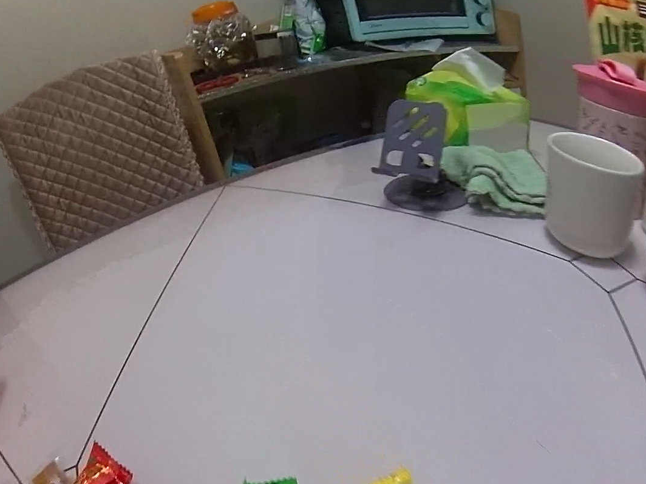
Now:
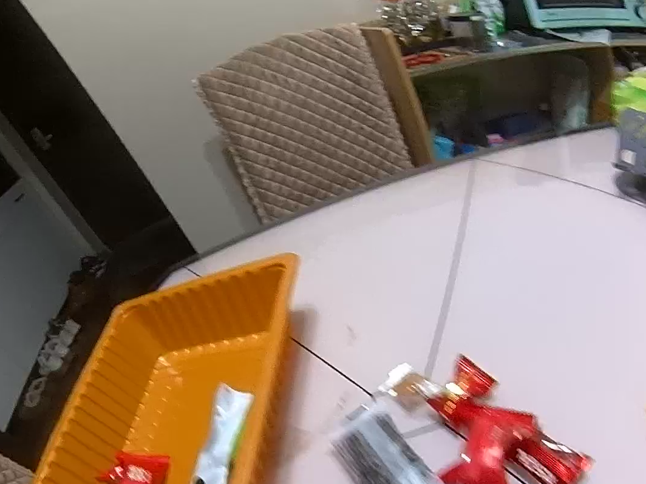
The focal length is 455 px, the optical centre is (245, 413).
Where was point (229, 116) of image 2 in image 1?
[22, 158]
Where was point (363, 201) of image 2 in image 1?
[94, 248]
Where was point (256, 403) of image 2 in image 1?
out of view
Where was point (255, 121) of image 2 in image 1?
[47, 161]
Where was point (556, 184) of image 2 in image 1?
[307, 202]
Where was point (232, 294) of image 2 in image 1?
out of view
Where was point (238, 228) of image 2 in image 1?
hidden
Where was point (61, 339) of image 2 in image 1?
out of view
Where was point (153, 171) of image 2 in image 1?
out of view
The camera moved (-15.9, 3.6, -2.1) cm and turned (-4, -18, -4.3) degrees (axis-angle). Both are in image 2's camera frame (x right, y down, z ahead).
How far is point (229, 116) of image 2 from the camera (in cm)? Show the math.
Same point in image 1: (22, 158)
Lens distortion: too large to triangulate
Depth ≈ 95.1 cm
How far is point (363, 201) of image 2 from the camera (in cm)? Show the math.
Same point in image 1: (94, 248)
Lens distortion: too large to triangulate
Depth ≈ 53.0 cm
